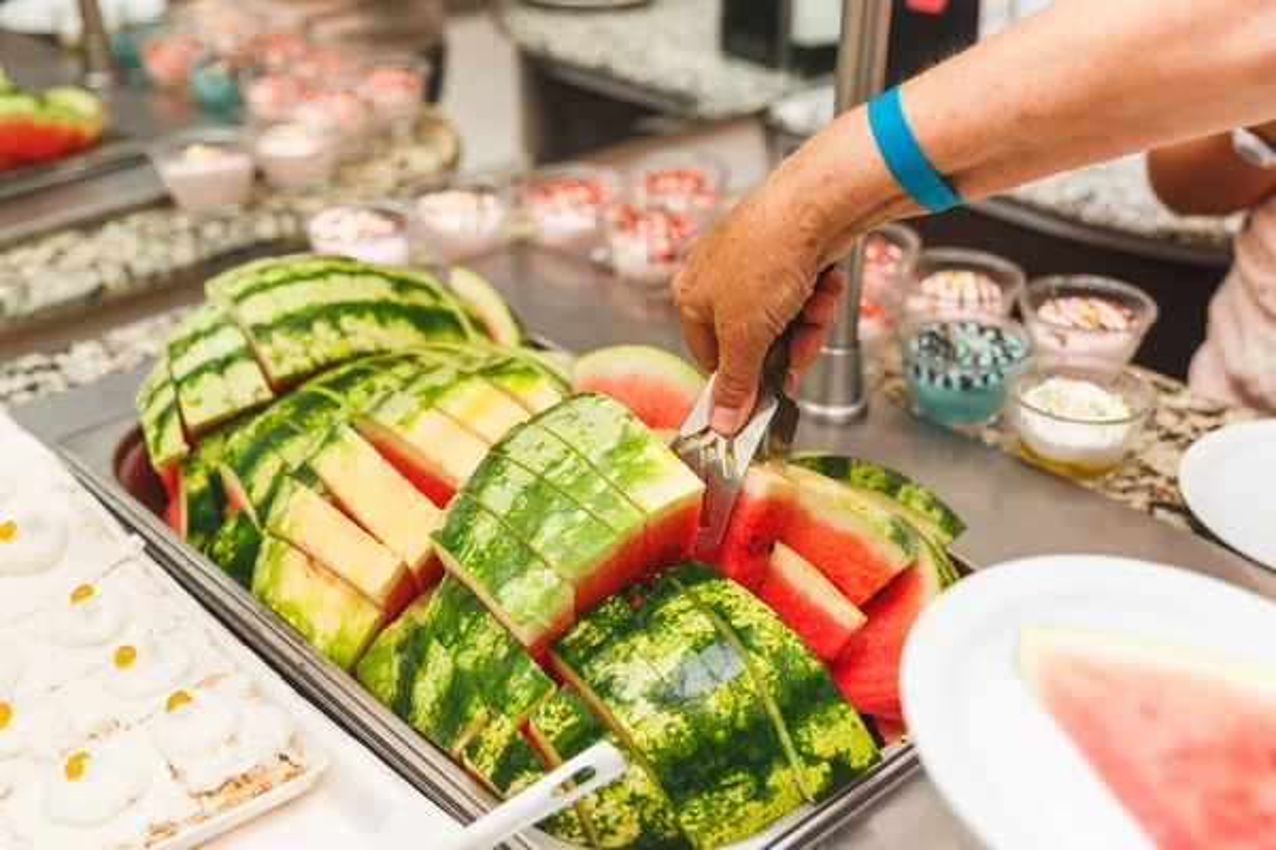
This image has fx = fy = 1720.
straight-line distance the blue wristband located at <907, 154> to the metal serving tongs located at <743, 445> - 19.7 cm
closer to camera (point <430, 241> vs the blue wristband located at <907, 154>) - the blue wristband located at <907, 154>
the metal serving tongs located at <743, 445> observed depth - 94.5 cm
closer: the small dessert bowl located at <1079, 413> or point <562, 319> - the small dessert bowl located at <1079, 413>
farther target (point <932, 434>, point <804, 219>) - point <932, 434>
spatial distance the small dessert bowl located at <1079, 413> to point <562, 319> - 39.3 cm
